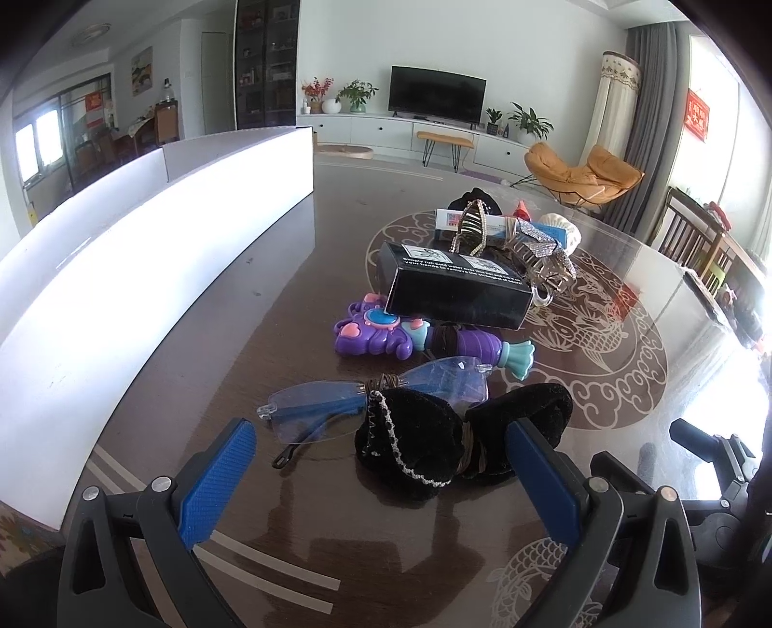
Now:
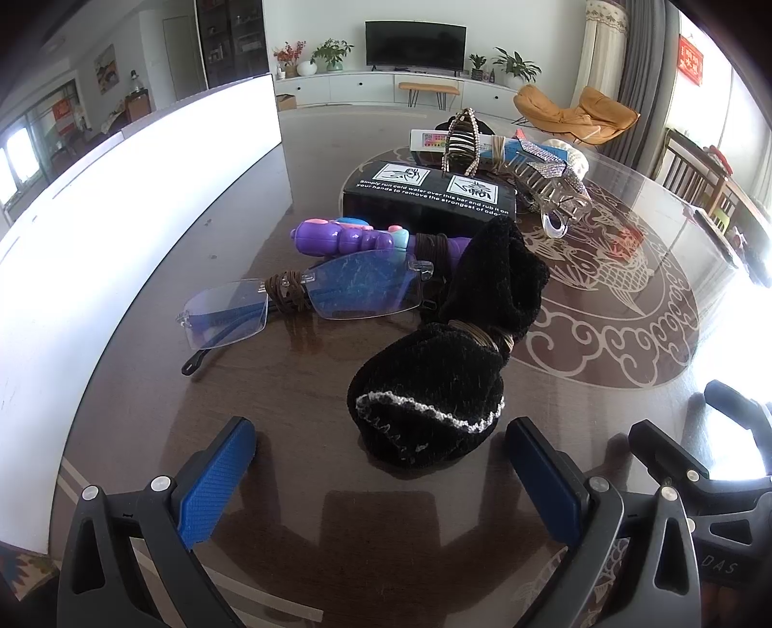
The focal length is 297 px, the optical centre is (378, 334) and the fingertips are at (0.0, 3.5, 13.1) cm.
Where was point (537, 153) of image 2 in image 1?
[532, 234]
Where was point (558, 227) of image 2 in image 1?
[544, 297]
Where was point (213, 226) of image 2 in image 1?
[253, 268]
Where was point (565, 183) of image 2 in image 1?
[554, 260]
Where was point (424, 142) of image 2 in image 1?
[449, 222]
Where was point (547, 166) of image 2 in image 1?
[540, 246]
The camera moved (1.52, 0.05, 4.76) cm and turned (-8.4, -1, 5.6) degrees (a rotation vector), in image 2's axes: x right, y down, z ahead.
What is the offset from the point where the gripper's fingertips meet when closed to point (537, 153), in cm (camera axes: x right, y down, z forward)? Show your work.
Match in image 1: (532, 234)
Lens distortion: too large to triangulate
Depth by eye ≈ 18.2 cm
Right of the camera ≈ 12.8 cm
Down from the camera ≈ -14.6 cm
From the fingertips = (right, down, depth) - fingertips = (12.8, -14.6, 18.2) - (0.0, 3.5, 13.1) = (12.8, -18.1, 5.1) cm
Between the fingers? no
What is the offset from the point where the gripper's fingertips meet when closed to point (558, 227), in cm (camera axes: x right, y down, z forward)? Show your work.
Match in image 1: (544, 297)
Lens distortion: too large to triangulate
Depth by eye ≈ 19.9 cm
Right of the camera ≈ 14.7 cm
Down from the camera ≈ -8.8 cm
From the fingertips = (right, down, depth) - fingertips = (14.7, -8.8, 19.9) - (0.0, 3.5, 13.1) = (14.7, -12.3, 6.8) cm
Between the fingers? no
